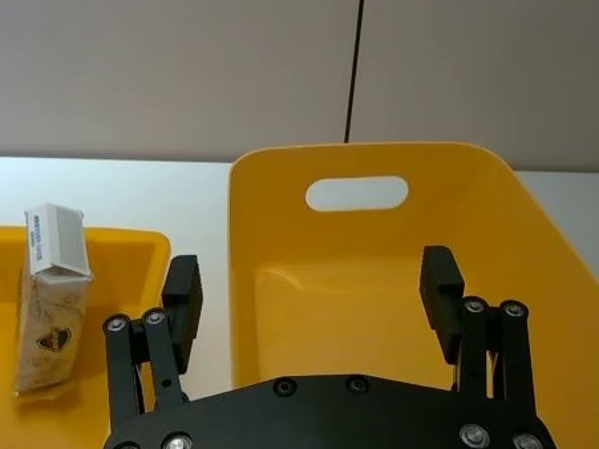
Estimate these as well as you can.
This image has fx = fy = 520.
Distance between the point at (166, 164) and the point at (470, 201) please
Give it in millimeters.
About 316 mm.
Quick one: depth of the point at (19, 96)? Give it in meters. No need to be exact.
I'd estimate 0.52 m.
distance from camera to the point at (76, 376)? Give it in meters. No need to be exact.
Somewhere near 0.36 m.
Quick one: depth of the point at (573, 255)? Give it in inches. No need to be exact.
About 13 in from the camera.
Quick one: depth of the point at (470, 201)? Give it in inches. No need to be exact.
Somewhere near 17 in.
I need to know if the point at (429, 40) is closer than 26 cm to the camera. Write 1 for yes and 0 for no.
0
